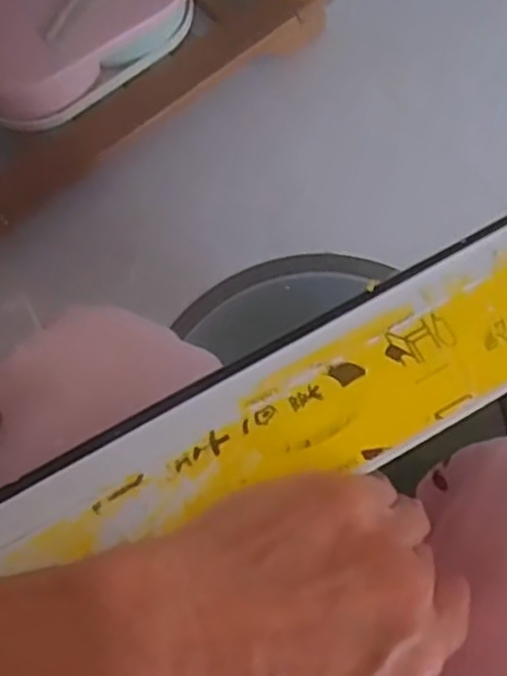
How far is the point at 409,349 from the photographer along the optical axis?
260mm

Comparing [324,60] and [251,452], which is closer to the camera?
[251,452]

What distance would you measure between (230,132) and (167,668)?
0.723 metres

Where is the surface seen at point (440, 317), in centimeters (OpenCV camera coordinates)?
(6.5, -0.8, 26.3)

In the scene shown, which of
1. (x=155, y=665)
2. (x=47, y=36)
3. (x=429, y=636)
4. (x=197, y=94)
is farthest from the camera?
(x=197, y=94)

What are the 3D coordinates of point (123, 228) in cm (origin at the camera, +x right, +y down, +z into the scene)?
(-14.4, -12.1, 81.0)

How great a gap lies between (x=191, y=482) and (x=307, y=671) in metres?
0.066

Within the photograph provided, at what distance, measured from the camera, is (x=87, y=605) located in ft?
0.652

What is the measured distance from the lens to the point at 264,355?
0.258 metres

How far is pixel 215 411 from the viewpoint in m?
0.252

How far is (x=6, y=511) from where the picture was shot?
24.5 cm

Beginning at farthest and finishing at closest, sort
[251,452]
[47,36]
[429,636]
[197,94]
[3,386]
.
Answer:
1. [197,94]
2. [47,36]
3. [3,386]
4. [251,452]
5. [429,636]

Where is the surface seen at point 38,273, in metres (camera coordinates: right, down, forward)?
(-0.221, -0.066, 0.752)

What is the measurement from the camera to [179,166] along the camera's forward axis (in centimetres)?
83.3

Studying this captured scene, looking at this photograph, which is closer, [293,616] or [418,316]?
[293,616]

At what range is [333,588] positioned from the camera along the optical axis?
8.62 inches

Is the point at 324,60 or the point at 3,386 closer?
the point at 3,386

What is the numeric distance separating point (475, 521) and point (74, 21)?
573 mm

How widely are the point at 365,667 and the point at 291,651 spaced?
2.3cm

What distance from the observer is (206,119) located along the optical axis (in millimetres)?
829

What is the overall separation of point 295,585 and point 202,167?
0.688 metres

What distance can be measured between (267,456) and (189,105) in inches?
25.24

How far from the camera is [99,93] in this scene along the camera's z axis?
0.706 meters
